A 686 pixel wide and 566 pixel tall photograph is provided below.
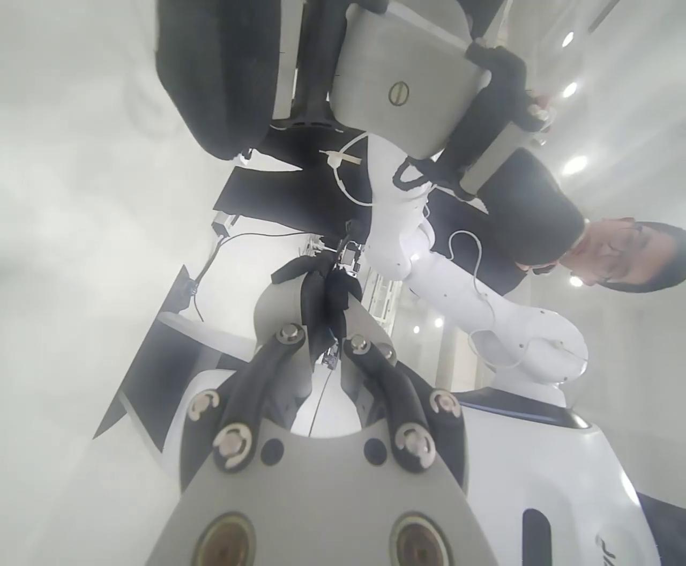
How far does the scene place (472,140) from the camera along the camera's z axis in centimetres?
9.6

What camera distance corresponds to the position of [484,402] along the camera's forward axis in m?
0.353

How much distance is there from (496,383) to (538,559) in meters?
0.202

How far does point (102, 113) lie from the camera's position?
17.6 cm

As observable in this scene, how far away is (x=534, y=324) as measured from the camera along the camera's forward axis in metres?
0.385

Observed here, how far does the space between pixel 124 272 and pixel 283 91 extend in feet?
0.767

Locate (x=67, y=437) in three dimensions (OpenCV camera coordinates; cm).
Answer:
(-24.8, 14.8, 22.5)

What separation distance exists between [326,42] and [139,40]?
7.90 inches

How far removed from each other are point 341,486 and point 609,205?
16.447 feet

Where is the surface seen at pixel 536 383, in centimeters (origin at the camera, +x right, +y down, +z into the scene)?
(31.8, 15.7, 36.7)

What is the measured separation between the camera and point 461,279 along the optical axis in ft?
1.422

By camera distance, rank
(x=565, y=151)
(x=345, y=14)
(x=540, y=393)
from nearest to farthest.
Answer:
(x=345, y=14), (x=540, y=393), (x=565, y=151)

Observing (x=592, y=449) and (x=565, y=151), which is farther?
(x=565, y=151)

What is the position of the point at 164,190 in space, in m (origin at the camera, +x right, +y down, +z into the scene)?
(-0.172, -0.095, 0.249)

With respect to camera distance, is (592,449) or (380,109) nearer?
(380,109)

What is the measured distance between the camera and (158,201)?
0.245m

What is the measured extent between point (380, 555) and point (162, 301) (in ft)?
1.077

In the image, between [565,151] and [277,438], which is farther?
[565,151]

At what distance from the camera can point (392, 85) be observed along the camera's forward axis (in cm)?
9.9

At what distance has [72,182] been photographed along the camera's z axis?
17.1 cm

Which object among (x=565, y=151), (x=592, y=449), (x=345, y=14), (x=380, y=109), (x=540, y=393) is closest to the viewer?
(x=345, y=14)

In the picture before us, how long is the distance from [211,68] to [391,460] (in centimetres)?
10.7

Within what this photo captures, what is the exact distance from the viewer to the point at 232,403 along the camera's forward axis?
0.225ft
